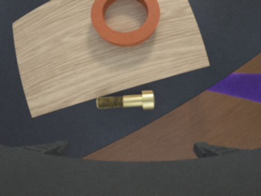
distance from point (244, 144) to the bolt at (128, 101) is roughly 141.7 cm
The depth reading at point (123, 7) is 24.5 cm.
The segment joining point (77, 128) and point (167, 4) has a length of 28.8 cm.
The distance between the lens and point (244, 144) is 110.1 cm.
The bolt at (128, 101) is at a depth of 24.2 cm.
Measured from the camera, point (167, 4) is 24.2 cm away.
